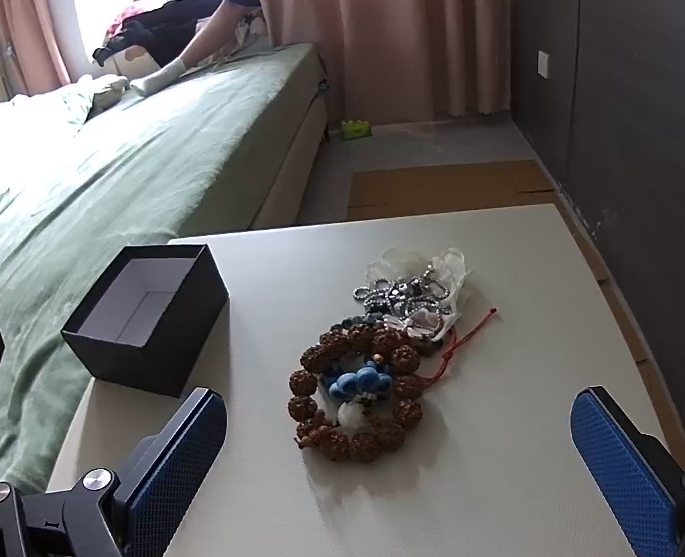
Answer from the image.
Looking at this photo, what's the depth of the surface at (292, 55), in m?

1.34 metres

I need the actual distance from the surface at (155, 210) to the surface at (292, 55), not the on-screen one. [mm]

1063 millimetres

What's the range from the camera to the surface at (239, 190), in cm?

73 centimetres

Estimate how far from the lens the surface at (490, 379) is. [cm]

26 centimetres

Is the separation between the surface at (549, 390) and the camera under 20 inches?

Yep

